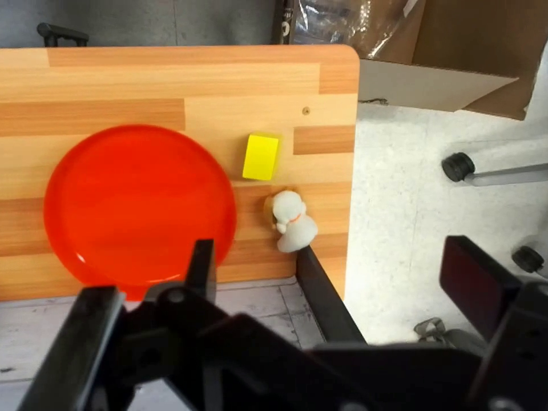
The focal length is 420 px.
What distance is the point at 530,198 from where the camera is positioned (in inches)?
43.98

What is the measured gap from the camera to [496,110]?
697 millimetres

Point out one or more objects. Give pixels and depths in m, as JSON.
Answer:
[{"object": "block", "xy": [261, 157], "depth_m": 0.400}, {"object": "plate", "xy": [140, 199], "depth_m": 0.415}]

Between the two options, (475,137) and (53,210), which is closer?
(53,210)

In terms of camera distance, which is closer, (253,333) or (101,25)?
(253,333)

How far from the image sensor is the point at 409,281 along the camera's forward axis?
1.141 metres

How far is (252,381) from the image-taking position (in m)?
0.080

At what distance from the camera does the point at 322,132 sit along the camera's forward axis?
42.6cm

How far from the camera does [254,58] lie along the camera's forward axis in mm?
393

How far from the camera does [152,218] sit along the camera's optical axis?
1.385 feet

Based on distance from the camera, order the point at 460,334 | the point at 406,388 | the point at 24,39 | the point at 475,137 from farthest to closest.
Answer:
the point at 460,334 > the point at 475,137 > the point at 24,39 > the point at 406,388

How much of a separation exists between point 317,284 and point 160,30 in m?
0.761

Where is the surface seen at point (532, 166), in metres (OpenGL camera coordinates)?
(0.589, 0.089, -0.978)

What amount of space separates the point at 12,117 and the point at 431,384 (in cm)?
41.0

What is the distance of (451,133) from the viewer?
1.019 meters

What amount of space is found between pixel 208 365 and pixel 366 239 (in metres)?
1.014

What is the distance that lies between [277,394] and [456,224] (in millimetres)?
1135

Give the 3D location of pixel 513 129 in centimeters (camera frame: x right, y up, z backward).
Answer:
(58.3, 18.6, -104.3)
